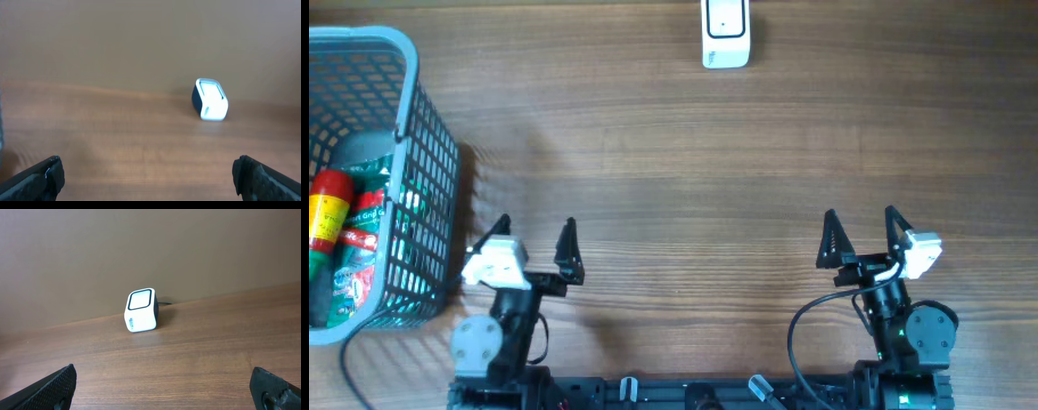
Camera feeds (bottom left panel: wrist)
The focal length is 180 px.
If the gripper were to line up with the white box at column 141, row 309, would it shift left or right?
Left

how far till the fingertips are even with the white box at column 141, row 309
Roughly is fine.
About 0.39 m

